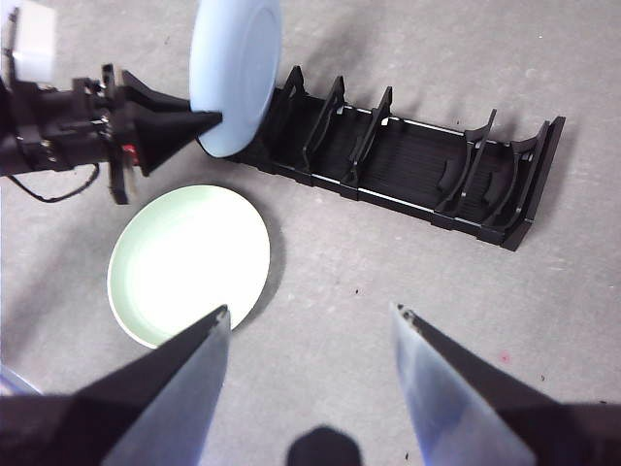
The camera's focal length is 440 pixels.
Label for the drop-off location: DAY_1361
From the wrist camera, does the rack at pixel (407,165) show up left or right of the gripper?
My answer: right.
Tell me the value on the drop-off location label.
The drop-off location label reads DAY_1361.
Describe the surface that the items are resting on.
A flat, speckled greyish surface
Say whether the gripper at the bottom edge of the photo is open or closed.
The gripper is open, with a wide gap between its two fingers.
Which way, up or down in the wrist camera picture, should the jaws move so they point straight at the blue plate at pixel (235,72)?
The answer is up.
Looking at this frame, should the TCP go left to align with the blue plate at pixel (235,72)?
Yes
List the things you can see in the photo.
There is a pale green plate, a light blue plate, a black dish rack, a black robot gripper at the left and the camera's own gripper fingers at the bottom.
What is the projected distance from the fingertips to the blue plate at pixel (235,72) along the approach direction?
Around 32.4 centimetres to go.
